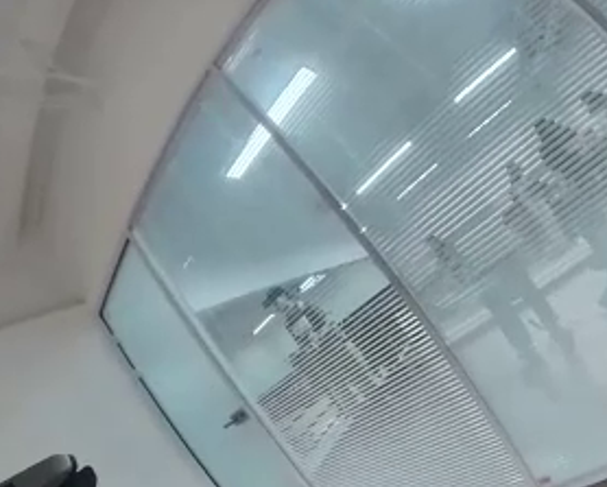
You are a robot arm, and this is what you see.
**What's the depth of point (94, 55) in this frame (centimeters)?**
191.6

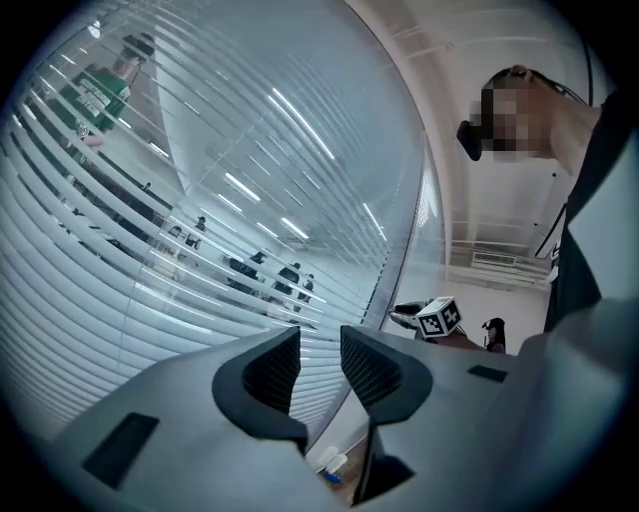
**What's the depth of point (348, 218) in this frame (centimeters)?**
29.7

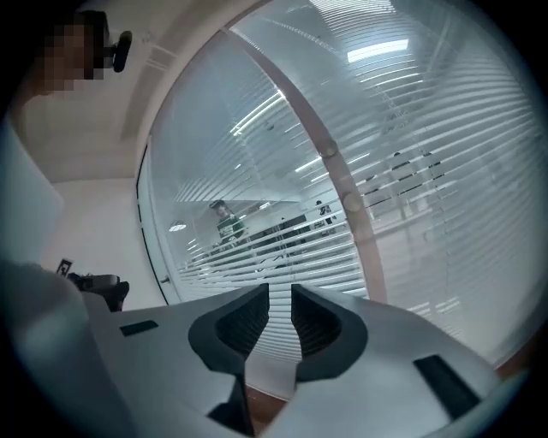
**What's the depth of point (380, 168) in this frame (centimeters)?**
17.1

